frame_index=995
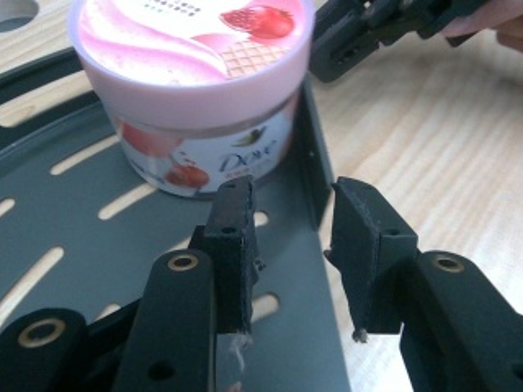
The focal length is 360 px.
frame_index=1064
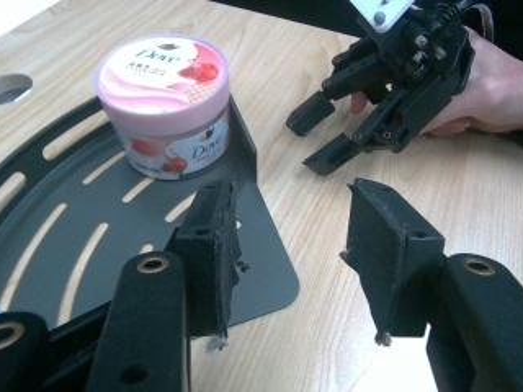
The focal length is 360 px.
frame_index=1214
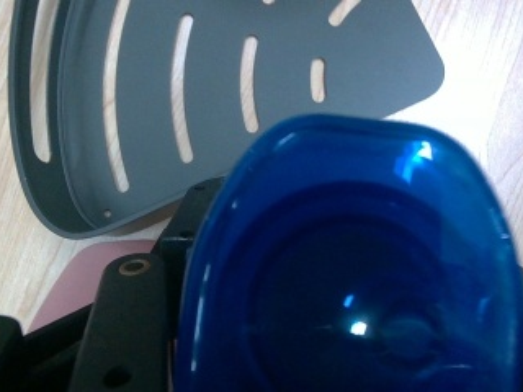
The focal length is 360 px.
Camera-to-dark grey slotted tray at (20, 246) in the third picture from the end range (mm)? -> 160 millimeters
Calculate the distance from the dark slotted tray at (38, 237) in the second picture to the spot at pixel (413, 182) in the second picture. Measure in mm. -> 293 millimeters
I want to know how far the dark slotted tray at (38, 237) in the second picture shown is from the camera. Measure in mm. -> 256 millimeters
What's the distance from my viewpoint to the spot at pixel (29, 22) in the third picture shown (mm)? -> 179 millimeters
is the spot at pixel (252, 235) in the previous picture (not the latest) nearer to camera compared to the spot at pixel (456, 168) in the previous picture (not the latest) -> Yes
